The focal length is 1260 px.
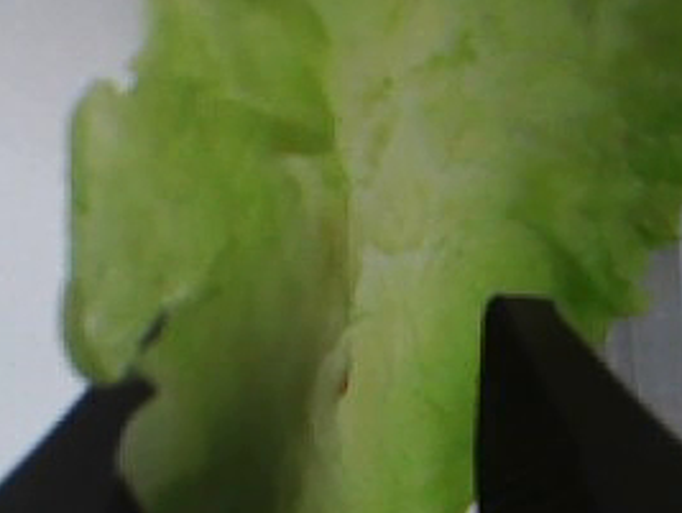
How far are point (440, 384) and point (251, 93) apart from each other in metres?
0.060

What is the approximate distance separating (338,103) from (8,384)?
0.301ft

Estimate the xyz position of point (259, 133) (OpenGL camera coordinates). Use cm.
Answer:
(-0.6, 1.0, -10.0)

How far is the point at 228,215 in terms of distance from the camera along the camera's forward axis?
0.312 feet

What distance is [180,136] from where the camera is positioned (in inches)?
3.58

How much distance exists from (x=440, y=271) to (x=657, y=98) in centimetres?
3.6

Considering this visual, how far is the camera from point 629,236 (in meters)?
0.166

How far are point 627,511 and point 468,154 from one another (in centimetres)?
6.7

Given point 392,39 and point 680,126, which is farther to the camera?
point 680,126

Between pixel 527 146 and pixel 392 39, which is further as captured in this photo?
pixel 527 146

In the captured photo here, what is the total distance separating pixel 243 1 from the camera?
3.82 inches

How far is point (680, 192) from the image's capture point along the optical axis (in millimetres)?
165

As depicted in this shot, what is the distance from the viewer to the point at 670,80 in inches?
6.13

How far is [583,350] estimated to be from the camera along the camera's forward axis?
0.108m

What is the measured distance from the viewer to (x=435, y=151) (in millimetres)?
141

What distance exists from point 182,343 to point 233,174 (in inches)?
0.53

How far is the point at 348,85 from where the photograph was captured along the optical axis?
0.393ft

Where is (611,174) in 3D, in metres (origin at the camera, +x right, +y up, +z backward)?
(0.034, 0.010, -0.160)

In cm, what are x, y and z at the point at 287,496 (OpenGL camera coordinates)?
(-0.4, -1.9, -10.6)
